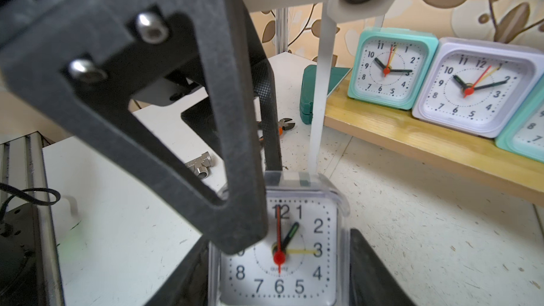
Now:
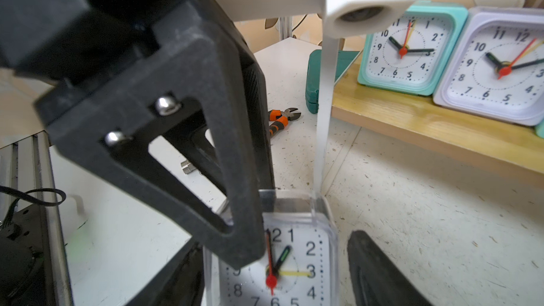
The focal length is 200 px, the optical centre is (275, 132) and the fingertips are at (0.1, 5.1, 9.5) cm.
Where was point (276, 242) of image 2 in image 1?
[283, 219]
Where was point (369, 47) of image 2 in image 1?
[358, 66]
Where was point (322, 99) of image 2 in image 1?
[316, 108]
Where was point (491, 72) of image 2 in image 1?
[458, 92]
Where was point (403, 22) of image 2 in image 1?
[386, 46]
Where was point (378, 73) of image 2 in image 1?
[366, 88]
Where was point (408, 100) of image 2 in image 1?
[391, 113]
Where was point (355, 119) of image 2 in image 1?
[345, 128]
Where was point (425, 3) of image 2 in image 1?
[405, 31]
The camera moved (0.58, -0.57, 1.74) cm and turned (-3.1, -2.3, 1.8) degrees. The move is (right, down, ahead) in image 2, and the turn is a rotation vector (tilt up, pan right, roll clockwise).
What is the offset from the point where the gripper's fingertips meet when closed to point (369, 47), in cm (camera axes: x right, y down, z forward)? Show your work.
Match in image 1: (358, 66)
Lens distortion: small
Corrected for the turn = (358, 66) rotated by (3.1, 2.3, -1.8) degrees = (367, 50)
Disparity in y = 50 - 47 = 3 px, too small to triangulate
Estimated depth ~ 17.0 cm
Right of the camera ~ 8.0 cm
Down from the camera ~ -6.7 cm
From the fingertips = (right, down, depth) - fingertips = (8.0, -6.7, 17.0) - (0.1, 5.1, 9.5) = (7.9, -11.8, 7.5) cm
Between the fingers? no
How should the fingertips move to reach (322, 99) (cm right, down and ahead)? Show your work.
Match in image 1: (316, 108)
Lens distortion: small
Corrected for the turn = (316, 108) rotated by (3.1, 2.3, -1.8) degrees = (324, 95)
Disparity in y = 95 - 99 = -4 px, too small to triangulate
Estimated depth ~ 16.6 cm
Right of the camera ~ 3.9 cm
Down from the camera ~ -2.5 cm
From the fingertips = (right, down, depth) - fingertips = (3.9, -2.5, 16.6) - (0.1, 5.1, 9.5) = (3.8, -7.6, 7.1) cm
Between the fingers? no
